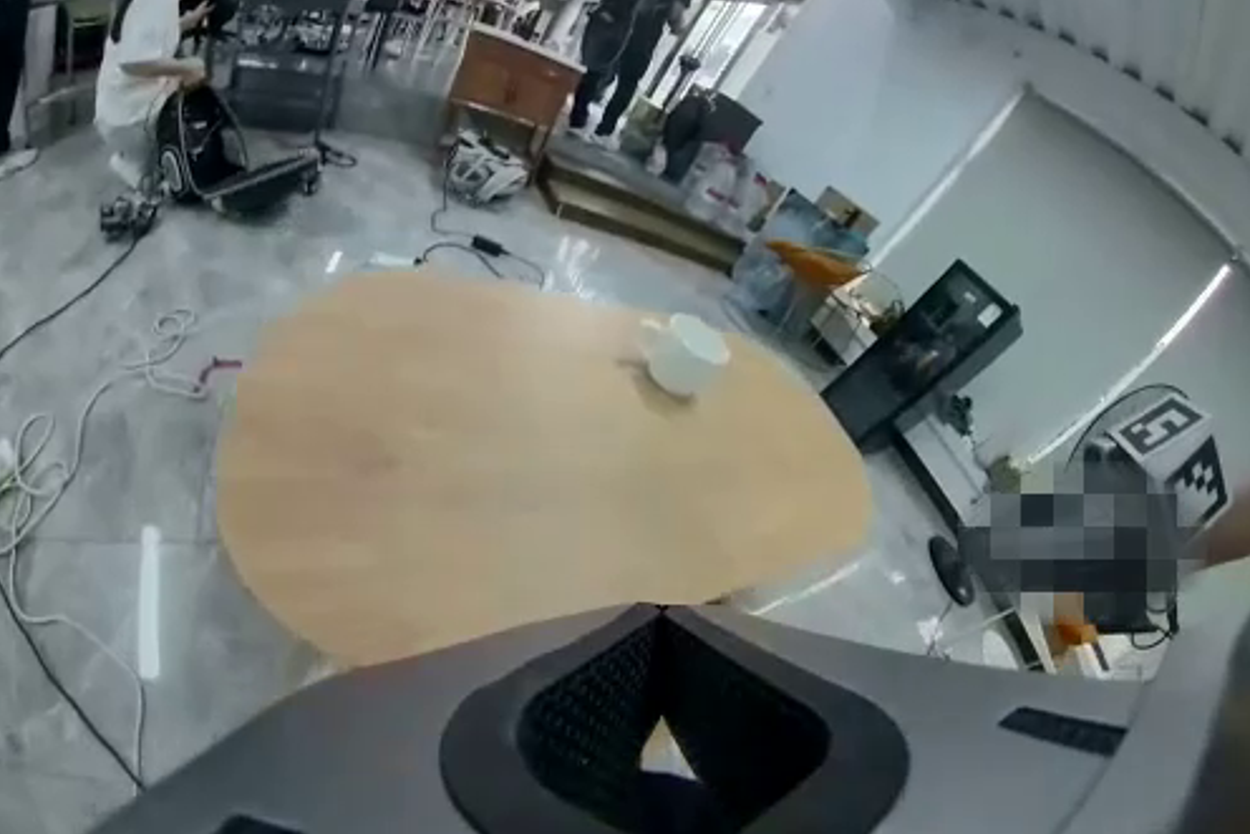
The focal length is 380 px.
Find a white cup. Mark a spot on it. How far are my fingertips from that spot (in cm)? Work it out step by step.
Where the fingertips would meet: pixel (695, 583), depth ≈ 11.0 cm
White cup: pixel (681, 356), depth ≈ 52.2 cm
Forward = object depth - fingertip depth = 52.2 - 11.0 = 41.2 cm
Right of the fingertips ≈ 1.0 cm
Down from the fingertips ≈ -12.8 cm
Total distance = √(forward² + right² + down²) = √(41.2² + 1.0² + (-12.8)²) = 43.2 cm
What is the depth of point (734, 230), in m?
3.326
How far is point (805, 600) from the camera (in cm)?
108.9
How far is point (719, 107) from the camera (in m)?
2.881
